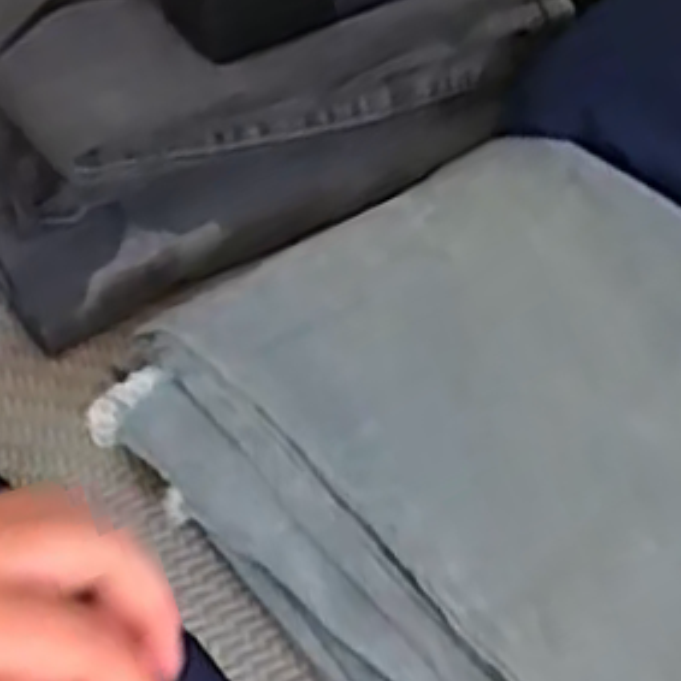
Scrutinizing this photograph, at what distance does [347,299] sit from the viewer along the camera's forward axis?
480mm

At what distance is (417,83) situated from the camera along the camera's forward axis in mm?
576

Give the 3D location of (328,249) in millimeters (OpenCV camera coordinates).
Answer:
(-5, -33, 501)

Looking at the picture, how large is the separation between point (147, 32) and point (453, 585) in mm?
280

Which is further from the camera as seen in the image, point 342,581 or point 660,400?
point 660,400

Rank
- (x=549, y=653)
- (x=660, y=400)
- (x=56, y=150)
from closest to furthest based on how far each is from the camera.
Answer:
1. (x=549, y=653)
2. (x=660, y=400)
3. (x=56, y=150)

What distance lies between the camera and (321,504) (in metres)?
0.426

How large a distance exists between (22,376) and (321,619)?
17.4 cm

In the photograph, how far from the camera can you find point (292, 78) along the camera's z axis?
1.828 ft

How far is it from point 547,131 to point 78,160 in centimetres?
18.2

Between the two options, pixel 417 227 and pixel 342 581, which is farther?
pixel 417 227

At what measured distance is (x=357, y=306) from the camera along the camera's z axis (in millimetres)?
479

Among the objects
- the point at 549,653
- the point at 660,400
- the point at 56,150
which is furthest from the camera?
the point at 56,150

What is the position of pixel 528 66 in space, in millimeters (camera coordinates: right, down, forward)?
(76, -113, 576)

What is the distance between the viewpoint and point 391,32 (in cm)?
57.2

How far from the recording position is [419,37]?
0.574 m

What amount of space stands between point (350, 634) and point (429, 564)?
1.27 inches

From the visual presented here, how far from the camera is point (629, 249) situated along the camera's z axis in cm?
49.3

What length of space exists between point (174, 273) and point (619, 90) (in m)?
0.189

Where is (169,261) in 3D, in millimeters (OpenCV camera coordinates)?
(-67, -31, 531)

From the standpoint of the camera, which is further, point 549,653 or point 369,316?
point 369,316

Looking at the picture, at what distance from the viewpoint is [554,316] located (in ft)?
1.567

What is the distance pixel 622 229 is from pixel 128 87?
197 millimetres
